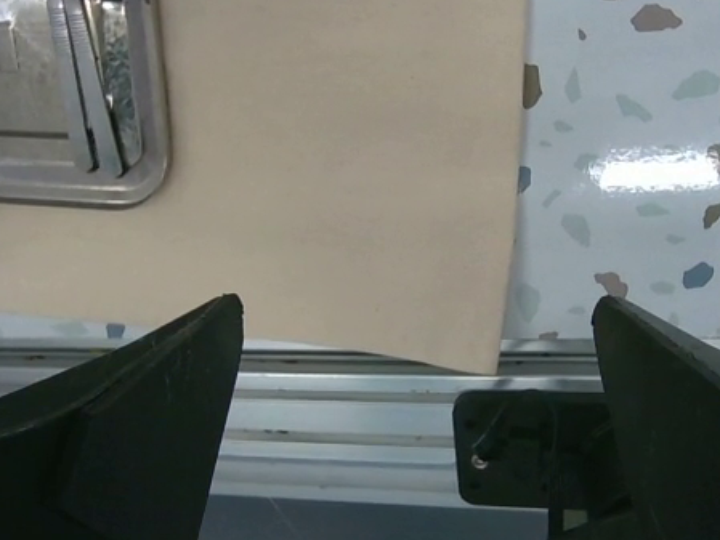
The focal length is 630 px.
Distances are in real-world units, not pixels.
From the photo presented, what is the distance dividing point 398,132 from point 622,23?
0.114 metres

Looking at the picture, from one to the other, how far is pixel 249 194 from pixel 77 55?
0.370ft

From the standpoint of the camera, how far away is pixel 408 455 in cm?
37.5

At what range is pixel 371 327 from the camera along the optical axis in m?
0.344

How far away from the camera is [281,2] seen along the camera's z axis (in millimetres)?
298

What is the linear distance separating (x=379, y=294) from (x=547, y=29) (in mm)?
156

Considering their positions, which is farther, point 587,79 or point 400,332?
point 400,332

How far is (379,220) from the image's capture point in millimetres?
324

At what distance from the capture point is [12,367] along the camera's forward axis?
42.9cm

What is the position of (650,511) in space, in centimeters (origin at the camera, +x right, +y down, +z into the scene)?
(5.2, 4.4, 11.1)

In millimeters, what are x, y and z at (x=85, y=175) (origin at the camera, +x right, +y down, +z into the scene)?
(-149, -52, 356)

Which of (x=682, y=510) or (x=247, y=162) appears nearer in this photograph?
(x=682, y=510)

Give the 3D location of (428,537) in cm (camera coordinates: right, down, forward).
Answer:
(4.3, 16.3, 39.0)

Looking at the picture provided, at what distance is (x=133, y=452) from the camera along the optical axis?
0.099m

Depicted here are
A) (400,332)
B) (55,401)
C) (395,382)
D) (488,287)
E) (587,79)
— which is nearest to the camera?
(55,401)

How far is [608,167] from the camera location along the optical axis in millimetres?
288

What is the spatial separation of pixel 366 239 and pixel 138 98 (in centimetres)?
13.8

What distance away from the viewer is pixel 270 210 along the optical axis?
33.9 centimetres

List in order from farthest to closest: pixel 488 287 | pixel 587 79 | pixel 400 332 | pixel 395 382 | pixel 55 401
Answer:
pixel 395 382 → pixel 400 332 → pixel 488 287 → pixel 587 79 → pixel 55 401

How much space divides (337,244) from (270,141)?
63 mm

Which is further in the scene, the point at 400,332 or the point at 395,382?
the point at 395,382

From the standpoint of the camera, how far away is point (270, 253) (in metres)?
0.348

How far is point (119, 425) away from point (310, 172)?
242 mm
